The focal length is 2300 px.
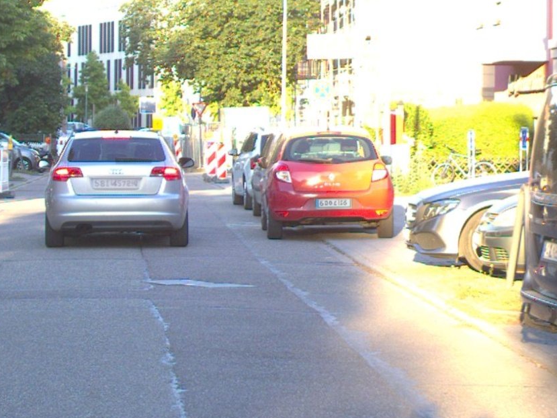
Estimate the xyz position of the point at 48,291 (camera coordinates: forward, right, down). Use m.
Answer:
(21.04, -2.10, 0.75)

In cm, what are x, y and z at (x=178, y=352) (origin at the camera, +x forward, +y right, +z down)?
(1559, -68, 96)

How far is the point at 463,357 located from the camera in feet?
52.2

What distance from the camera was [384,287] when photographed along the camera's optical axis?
22986 mm

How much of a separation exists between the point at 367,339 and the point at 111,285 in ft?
18.4

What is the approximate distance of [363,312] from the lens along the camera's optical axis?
1958 cm

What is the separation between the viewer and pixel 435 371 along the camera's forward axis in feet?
49.0

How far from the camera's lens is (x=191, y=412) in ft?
40.5

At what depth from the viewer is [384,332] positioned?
705 inches

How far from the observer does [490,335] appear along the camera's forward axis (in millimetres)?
17738

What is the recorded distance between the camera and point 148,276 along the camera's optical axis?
76.7 feet

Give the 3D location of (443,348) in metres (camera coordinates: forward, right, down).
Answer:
(16.59, 1.19, 1.00)

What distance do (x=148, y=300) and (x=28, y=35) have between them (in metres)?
51.2

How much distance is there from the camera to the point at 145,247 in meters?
28.9
